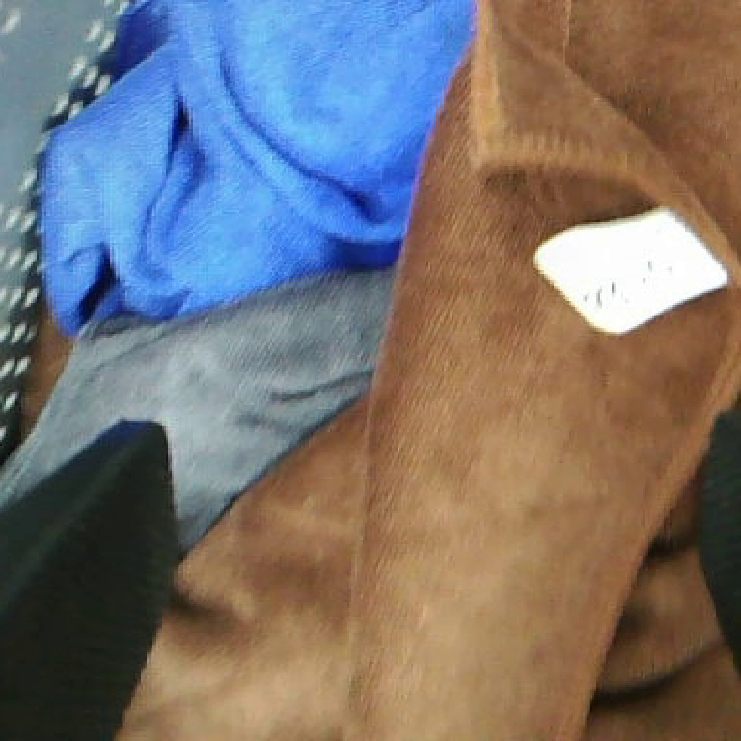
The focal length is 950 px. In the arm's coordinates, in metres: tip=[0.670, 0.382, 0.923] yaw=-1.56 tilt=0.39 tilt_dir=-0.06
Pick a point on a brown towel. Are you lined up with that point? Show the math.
Brown towel: pixel (631, 85)
Where the gripper would land: (415, 391)
Offset right in the picture ≈ 0.052 m
Offset up in the picture ≈ 0.071 m
Picture right, in the arm's axes = (cos(yaw), sin(yaw)) = (cos(-1.56), sin(-1.56)) = (0.011, -1.000)
Picture up, in the arm's axes = (-sin(yaw), cos(yaw)) = (1.000, 0.011)
Move = offset right × picture right + offset up × picture up = 0.052 × (0.011, -1.000) + 0.071 × (1.000, 0.011) = (0.072, -0.051) m
Target = tip + move = (0.670, 0.382) + (0.072, -0.051) = (0.742, 0.331) m
Length of the move = √(0.072² + (-0.051)²) = 0.088 m
Lined up (within 0.02 m)? 0.088 ≥ 0.02, so no
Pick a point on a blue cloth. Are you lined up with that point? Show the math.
Blue cloth: pixel (265, 122)
Where the gripper would land: (415, 391)
Offset right in the picture ≈ -0.038 m
Offset up in the picture ≈ 0.062 m
Picture right, in the arm's axes = (cos(yaw), sin(yaw)) = (cos(-1.56), sin(-1.56)) = (0.011, -1.000)
Picture up, in the arm's axes = (-sin(yaw), cos(yaw)) = (1.000, 0.011)
Move = offset right × picture right + offset up × picture up = -0.038 × (0.011, -1.000) + 0.062 × (1.000, 0.011) = (0.062, 0.039) m
Target = tip + move = (0.670, 0.382) + (0.062, 0.039) = (0.732, 0.421) m
Length of the move = √(0.062² + 0.039²) = 0.073 m
Lined up (within 0.02 m)? 0.073 ≥ 0.02, so no
